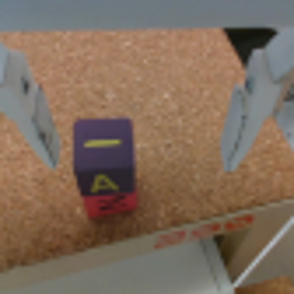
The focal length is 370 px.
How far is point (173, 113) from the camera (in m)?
0.310
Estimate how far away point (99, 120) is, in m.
0.215
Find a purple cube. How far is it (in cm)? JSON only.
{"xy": [106, 162], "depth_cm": 20.1}
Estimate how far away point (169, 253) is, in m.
0.352
